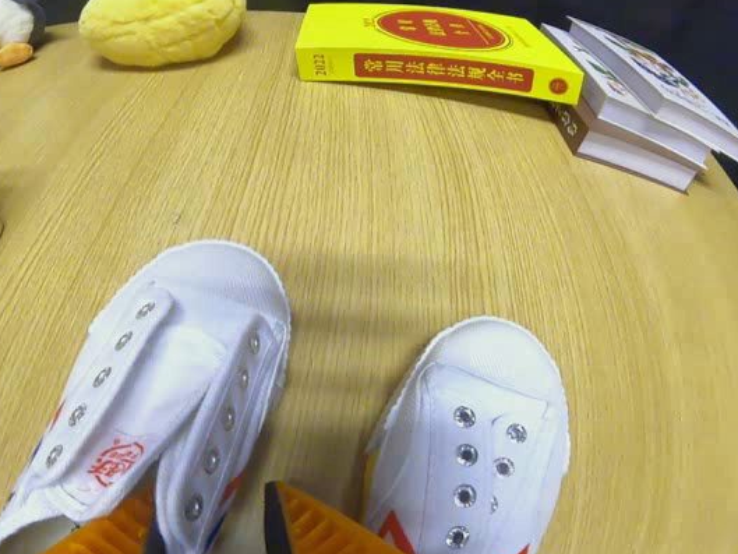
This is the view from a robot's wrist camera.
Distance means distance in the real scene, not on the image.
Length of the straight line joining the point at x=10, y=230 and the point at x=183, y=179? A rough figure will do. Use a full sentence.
The distance from the point at x=10, y=230 to the point at x=183, y=179 is 13 centimeters.
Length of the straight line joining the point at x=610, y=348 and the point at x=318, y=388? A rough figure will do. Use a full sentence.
The distance from the point at x=610, y=348 to the point at x=318, y=388 is 18 centimeters.
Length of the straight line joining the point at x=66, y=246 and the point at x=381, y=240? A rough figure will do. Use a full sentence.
The distance from the point at x=66, y=246 to the point at x=381, y=240 is 19 centimeters.
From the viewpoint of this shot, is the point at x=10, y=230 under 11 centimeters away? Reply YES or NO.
NO
